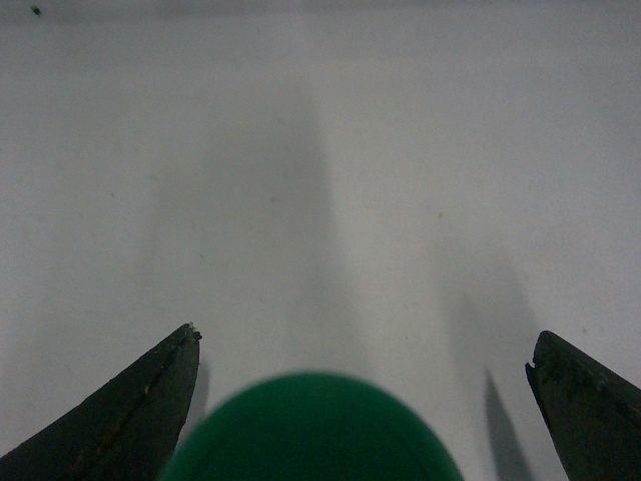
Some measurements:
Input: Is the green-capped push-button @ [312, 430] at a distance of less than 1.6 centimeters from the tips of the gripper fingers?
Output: No.
